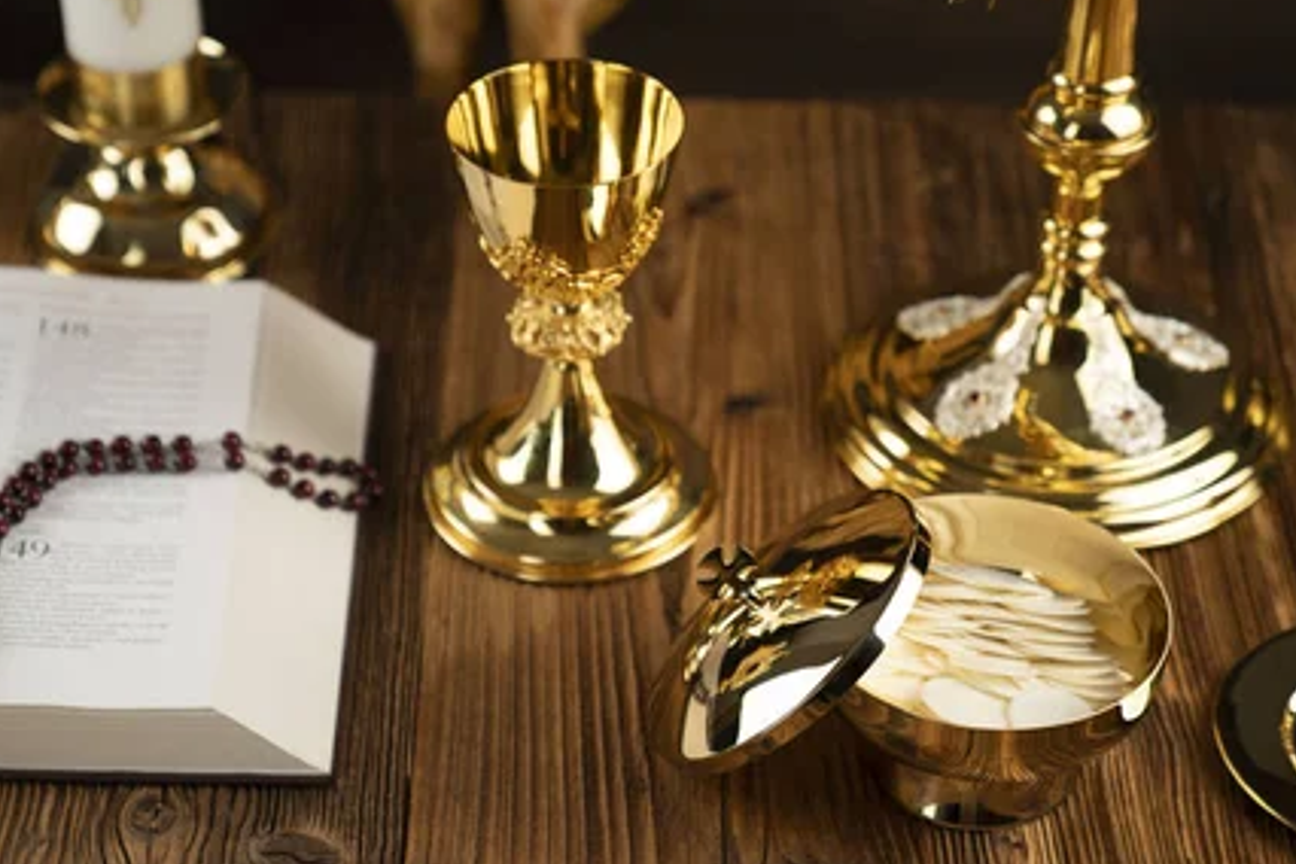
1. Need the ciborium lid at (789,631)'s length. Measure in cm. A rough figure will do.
about 12 centimeters
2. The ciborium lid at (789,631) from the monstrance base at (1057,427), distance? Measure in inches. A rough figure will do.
about 9 inches
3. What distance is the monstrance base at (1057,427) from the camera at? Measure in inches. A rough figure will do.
about 57 inches
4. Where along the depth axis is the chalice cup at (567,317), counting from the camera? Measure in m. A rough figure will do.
about 1.39 meters
